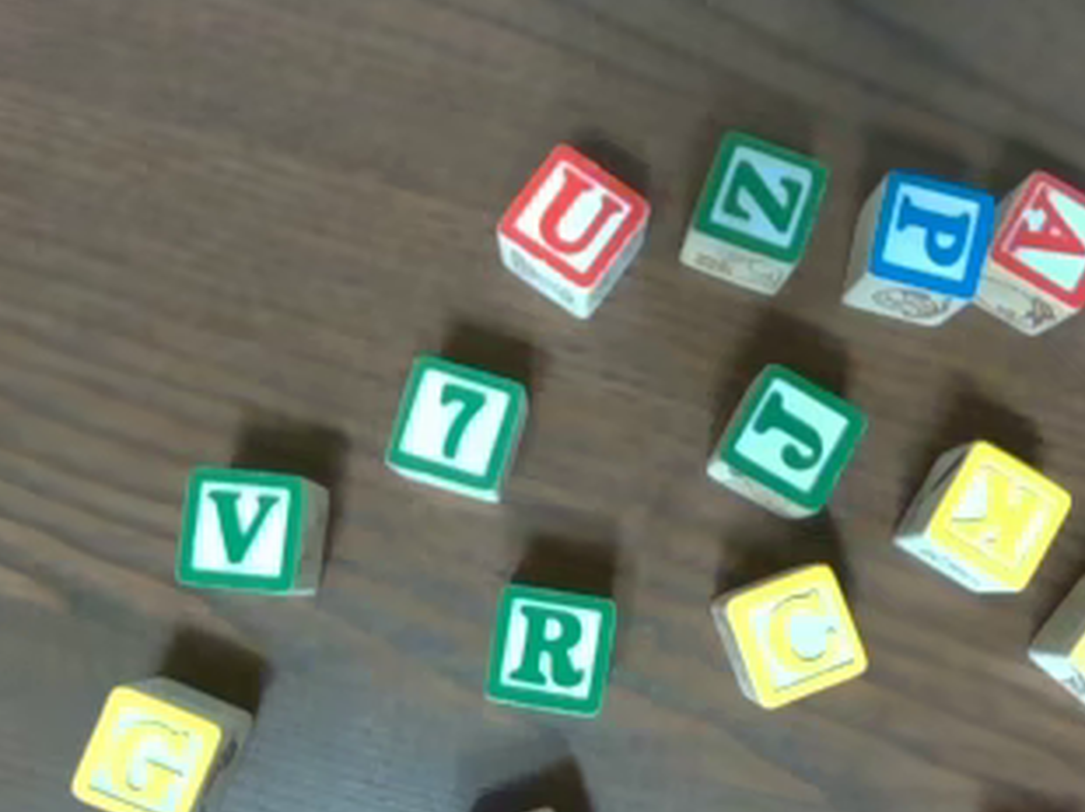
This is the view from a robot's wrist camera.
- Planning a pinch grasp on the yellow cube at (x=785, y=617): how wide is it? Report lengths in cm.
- 3.2 centimetres
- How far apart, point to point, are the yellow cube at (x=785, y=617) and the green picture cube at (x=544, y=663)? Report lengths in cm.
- 6.3 centimetres
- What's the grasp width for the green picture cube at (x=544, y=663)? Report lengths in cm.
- 2.9 centimetres
